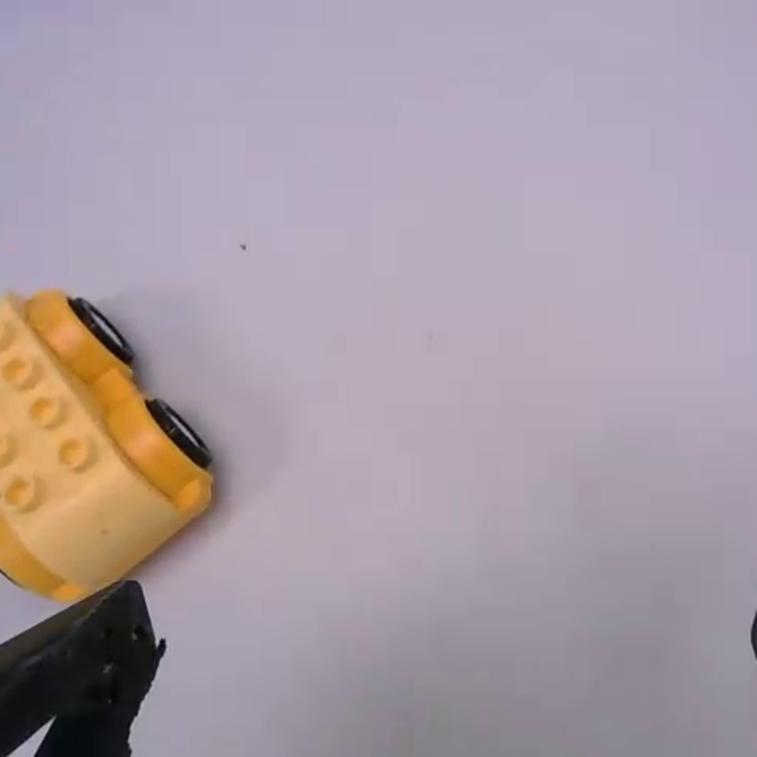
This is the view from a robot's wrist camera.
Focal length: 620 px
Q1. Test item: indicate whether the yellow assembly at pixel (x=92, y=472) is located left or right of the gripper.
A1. left

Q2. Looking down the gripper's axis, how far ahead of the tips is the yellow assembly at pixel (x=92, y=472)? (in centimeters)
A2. 6.9 cm

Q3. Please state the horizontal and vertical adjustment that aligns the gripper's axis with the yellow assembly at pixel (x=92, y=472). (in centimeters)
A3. 9.8 cm left, 2.1 cm down

